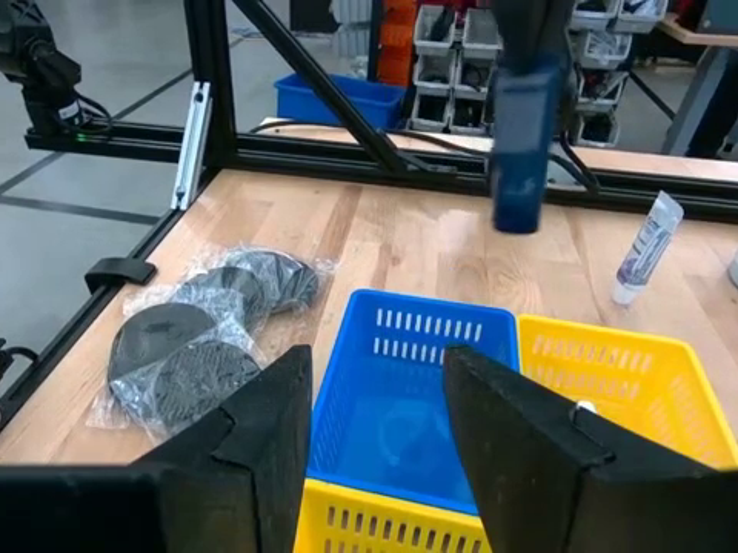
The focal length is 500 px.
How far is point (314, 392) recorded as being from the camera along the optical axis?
0.347 meters

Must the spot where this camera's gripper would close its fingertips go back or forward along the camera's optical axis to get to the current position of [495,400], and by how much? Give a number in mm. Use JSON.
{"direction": "back", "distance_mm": 28}

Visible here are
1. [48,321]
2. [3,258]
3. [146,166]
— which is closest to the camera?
[48,321]

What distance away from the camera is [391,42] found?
2.405 m

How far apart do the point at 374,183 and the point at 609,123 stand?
1.822 meters

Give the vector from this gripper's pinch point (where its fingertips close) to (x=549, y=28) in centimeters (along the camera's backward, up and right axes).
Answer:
(-17.4, 15.6, 9.8)

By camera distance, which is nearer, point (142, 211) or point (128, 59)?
point (142, 211)

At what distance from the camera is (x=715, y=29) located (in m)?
1.785

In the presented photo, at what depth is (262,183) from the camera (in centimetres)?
59.9

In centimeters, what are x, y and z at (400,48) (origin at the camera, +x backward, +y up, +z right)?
(-235.5, 107.2, 14.3)

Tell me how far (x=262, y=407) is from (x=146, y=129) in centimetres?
68.8

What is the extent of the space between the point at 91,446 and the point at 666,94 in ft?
13.142

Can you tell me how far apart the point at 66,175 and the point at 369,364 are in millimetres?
2433

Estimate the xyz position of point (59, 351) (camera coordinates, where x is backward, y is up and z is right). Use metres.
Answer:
(-0.365, -0.058, -0.240)

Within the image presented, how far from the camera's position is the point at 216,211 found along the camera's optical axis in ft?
1.783

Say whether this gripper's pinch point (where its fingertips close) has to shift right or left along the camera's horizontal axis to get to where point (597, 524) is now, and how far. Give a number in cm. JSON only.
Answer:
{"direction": "right", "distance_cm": 2.4}

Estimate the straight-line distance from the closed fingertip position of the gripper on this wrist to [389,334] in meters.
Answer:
0.263

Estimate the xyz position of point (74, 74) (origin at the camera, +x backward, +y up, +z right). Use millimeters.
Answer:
(-613, 262, -382)

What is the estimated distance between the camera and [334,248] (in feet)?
1.643

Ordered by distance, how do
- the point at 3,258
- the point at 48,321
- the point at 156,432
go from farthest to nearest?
the point at 3,258
the point at 48,321
the point at 156,432

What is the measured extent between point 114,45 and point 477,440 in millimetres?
4620

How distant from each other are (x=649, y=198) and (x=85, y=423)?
0.602 meters

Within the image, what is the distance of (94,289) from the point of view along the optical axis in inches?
17.29

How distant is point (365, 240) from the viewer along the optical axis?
1.689 feet

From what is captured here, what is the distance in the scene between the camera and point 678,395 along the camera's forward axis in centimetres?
33.0

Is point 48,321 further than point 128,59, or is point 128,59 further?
point 128,59

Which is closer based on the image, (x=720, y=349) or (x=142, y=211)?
(x=720, y=349)
